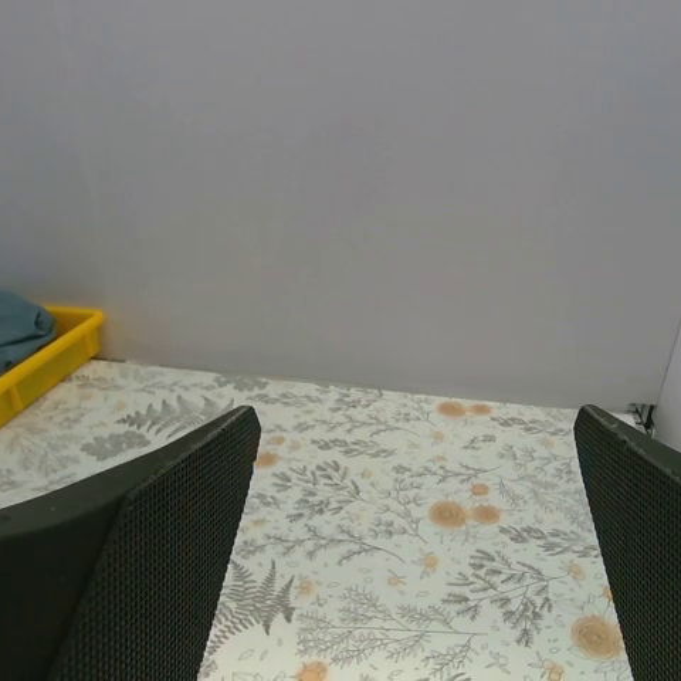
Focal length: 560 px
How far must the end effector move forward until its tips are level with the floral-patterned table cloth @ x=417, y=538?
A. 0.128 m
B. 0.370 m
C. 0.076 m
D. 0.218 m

A

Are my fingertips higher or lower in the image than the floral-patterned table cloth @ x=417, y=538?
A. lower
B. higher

B

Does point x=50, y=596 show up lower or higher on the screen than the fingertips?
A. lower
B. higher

A

